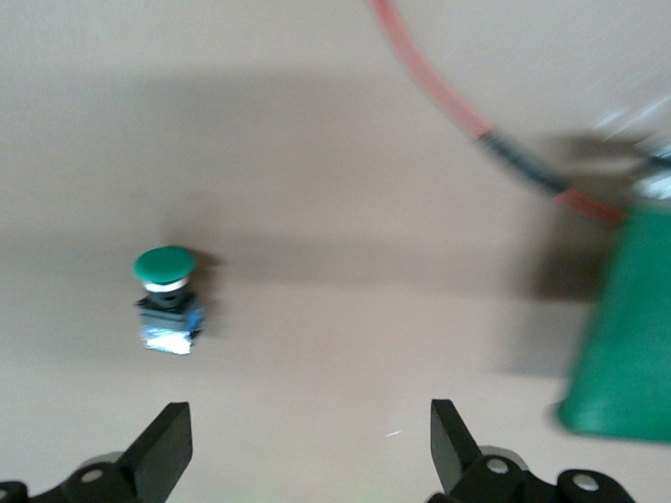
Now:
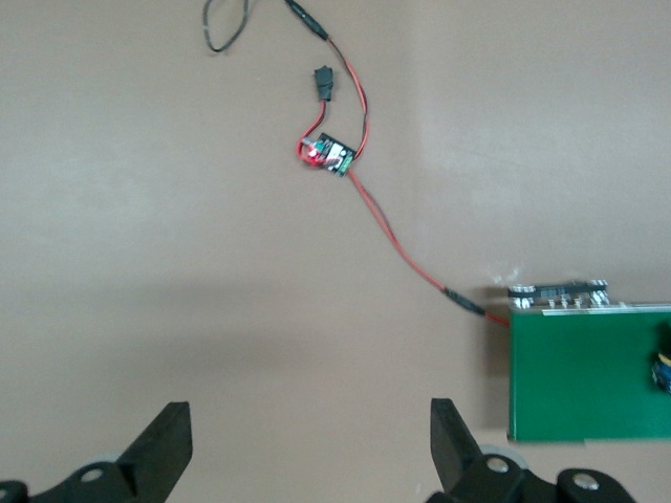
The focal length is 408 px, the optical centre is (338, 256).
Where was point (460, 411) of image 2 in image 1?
[476, 347]
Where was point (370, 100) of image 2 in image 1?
out of view
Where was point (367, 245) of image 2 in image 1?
[321, 23]
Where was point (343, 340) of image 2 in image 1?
[276, 223]
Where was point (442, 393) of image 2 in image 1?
[450, 319]
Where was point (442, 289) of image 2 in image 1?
[478, 136]
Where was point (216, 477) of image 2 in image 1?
[110, 395]
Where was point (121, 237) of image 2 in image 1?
out of view
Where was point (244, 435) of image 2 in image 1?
[137, 351]
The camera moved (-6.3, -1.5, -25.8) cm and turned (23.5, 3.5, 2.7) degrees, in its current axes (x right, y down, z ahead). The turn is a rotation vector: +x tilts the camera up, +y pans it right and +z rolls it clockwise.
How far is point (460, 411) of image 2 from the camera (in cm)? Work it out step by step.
In image 1: (476, 347)
Lens distortion: small
Corrected for the turn = (476, 347) rotated by (-23.5, -3.5, -2.7) degrees = (482, 541)
Parallax in y = 541 - 411 = 130 px
Pixels from centre = 541 - 256 = 285 px
Depth = (focal length * move down - pixels from centre * move ahead) / parallax = (408 * (-1.5) - 285 * (-25.8)) / 130 = (-612 - (-7353)) / 130 = 6741 / 130 = 51.9 cm
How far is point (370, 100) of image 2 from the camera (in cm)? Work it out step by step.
In image 1: out of view, so can't triangulate
Estimated depth ≈ 49.2 cm
